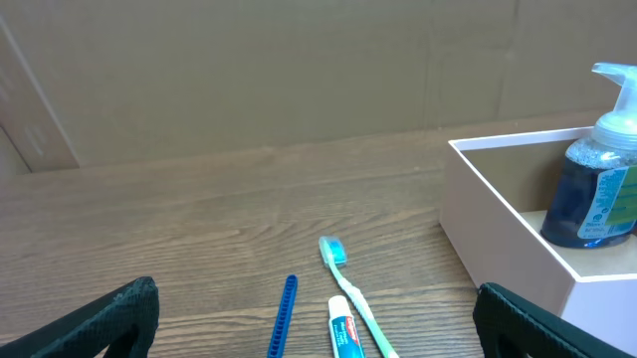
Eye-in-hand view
Where the toothpaste tube at pixel [346, 333] is the reference, is the bottle at pixel [597, 189] right or left of it in the photo?
right
Which horizontal direction in the frame leads the bottle at pixel [597, 189] to the green toothbrush at pixel [347, 288]?
left
Without moving the blue razor at pixel [282, 318], would the gripper need to be moved left to get in line with it? Return a boolean.
true
